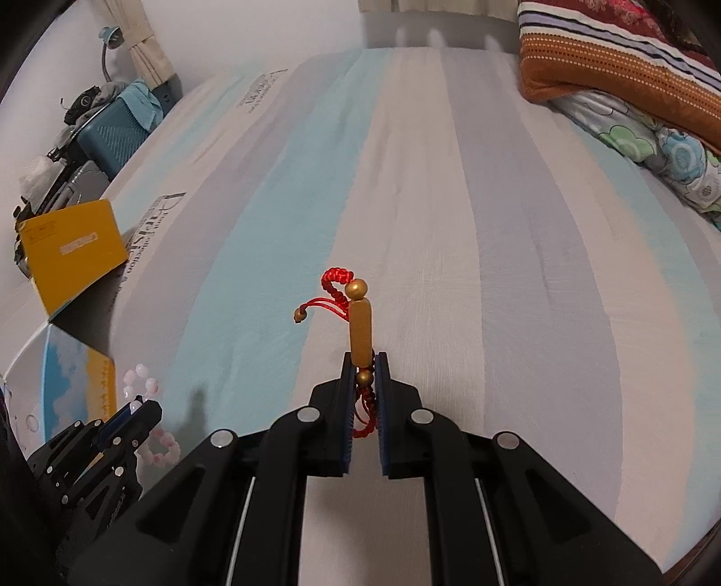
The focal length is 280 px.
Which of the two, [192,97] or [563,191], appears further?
[192,97]

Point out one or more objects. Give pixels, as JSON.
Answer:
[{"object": "red string bracelet", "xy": [361, 325]}]

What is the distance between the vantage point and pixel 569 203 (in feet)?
0.95

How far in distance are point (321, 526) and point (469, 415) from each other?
0.14m

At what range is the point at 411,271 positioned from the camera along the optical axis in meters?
0.26

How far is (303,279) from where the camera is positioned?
0.878 feet

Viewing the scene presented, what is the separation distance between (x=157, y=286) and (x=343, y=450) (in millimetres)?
363

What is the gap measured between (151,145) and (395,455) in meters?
0.98

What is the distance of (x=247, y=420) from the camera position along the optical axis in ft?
0.66

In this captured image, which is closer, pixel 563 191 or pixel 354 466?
pixel 354 466

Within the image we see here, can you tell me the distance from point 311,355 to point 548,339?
0.684 ft

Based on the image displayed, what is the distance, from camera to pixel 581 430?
161 mm

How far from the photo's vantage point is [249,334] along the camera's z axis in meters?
0.24

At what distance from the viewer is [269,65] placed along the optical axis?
68.0cm

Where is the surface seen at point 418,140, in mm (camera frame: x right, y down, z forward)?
(80, -240, 383)

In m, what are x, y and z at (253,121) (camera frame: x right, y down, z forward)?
(-0.264, -0.400, 0.515)

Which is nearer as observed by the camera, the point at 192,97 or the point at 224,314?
the point at 224,314

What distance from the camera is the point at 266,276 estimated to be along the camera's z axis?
10.85 inches
